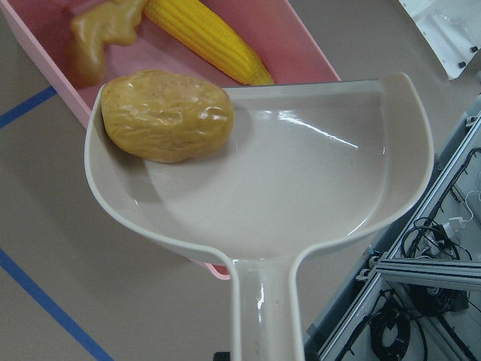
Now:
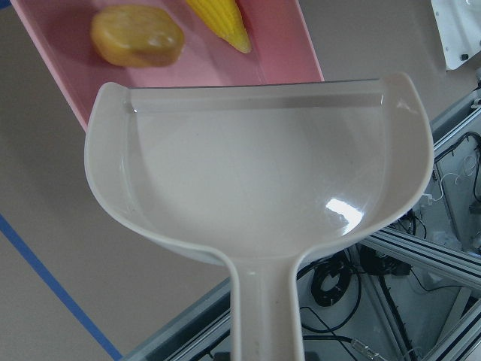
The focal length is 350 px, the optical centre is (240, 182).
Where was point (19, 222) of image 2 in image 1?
[81, 312]
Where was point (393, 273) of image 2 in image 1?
[451, 309]
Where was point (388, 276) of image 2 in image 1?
[448, 314]
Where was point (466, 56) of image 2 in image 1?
[463, 64]
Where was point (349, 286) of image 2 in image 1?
[411, 336]
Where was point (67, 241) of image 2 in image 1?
[132, 324]
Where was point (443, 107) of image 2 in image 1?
[459, 114]
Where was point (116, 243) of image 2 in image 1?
[183, 316]
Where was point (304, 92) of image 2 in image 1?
[360, 93]
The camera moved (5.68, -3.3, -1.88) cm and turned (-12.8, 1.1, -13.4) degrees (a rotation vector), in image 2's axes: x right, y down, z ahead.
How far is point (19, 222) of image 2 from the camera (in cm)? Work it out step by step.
Match in image 1: (81, 312)
Lens distortion: small
With the camera's turn undone = (81, 312) rotated by (12.8, -1.1, 13.4) degrees = (64, 191)
Parallax in x = 64 - 19 = 45 px
Pixels from centre = 64 - 240 = -176 px
Depth = (focal length * move right - pixels from centre * move ahead) / parallax = (350 * 5.68 - (-176) * (-1.88)) / 45 = (1988 - 330.88) / 45 = 1657.12 / 45 = 36.8 cm
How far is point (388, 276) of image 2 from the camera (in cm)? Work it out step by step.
Match in image 1: (448, 314)
Lens distortion: small
With the camera's turn undone = (448, 314) rotated by (12.8, -1.1, 13.4) degrees = (401, 270)
Parallax in x = 401 - 388 = 13 px
Pixels from centre = 401 - 240 = 161 px
Depth = (focal length * move right - pixels from centre * move ahead) / parallax = (350 * 5.68 - 161 * (-1.88)) / 13 = (1988 - (-302.68)) / 13 = 2290.68 / 13 = 176.2 cm
